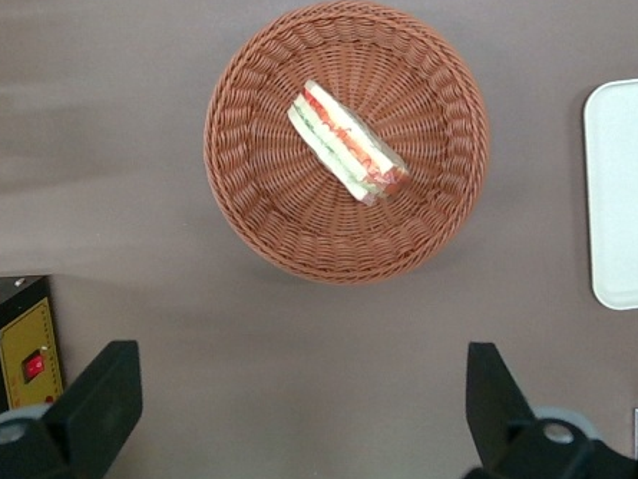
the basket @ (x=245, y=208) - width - 29.3 centimeters.
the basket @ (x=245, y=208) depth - 60.1 centimeters.
